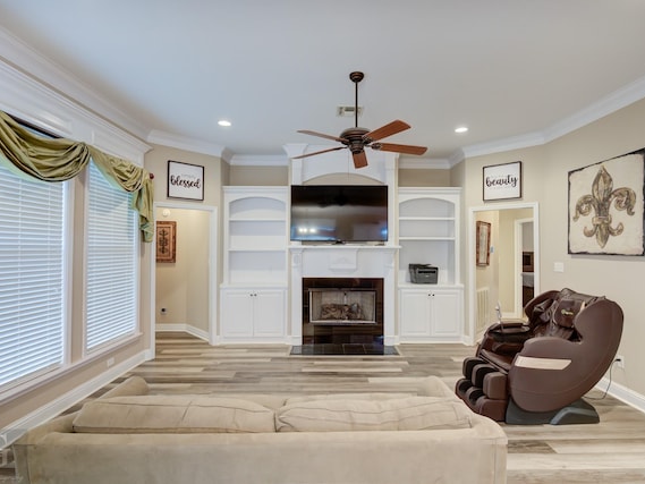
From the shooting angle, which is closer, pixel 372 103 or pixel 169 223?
pixel 372 103

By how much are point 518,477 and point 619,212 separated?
103 inches

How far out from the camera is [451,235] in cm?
516

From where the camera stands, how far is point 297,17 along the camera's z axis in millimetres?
2143

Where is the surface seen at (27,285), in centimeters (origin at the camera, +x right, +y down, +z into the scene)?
(-232, 34, 263)

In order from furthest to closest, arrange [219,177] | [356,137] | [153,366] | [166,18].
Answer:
[219,177] → [153,366] → [356,137] → [166,18]

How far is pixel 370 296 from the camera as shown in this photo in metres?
4.94

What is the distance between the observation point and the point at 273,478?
111 centimetres

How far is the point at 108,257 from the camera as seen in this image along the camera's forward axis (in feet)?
11.7

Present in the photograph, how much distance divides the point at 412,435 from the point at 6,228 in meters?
3.05

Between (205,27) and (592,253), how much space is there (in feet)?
13.5

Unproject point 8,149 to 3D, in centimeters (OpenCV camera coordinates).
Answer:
(-216, -64, 229)

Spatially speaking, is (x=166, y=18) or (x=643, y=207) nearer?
(x=166, y=18)

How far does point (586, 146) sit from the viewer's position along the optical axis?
11.6 ft

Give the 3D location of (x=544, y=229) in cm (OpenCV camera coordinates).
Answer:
(284, -16, 417)

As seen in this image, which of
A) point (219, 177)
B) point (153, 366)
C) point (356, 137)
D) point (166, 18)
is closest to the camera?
point (166, 18)

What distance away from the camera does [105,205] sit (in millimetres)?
3524

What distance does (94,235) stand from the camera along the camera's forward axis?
3366 millimetres

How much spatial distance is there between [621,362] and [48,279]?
17.3 feet

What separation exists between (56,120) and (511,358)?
4.55 meters

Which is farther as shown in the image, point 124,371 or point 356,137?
point 124,371

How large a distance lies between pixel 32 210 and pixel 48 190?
0.73 feet

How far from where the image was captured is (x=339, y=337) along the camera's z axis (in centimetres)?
483
